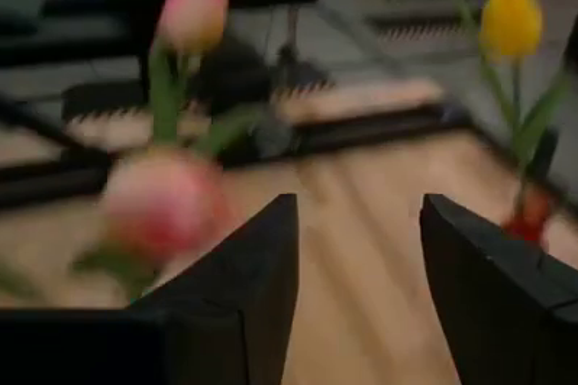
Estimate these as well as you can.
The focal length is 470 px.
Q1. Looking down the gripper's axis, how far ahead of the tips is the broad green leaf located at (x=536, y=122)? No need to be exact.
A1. 22 centimetres

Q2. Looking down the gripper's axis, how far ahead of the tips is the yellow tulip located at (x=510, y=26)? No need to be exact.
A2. 19 centimetres

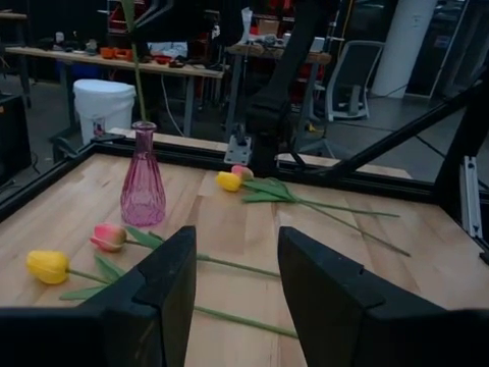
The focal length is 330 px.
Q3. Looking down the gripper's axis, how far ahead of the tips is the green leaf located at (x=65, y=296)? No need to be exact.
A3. 19 centimetres

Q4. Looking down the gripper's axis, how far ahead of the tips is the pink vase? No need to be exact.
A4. 35 centimetres

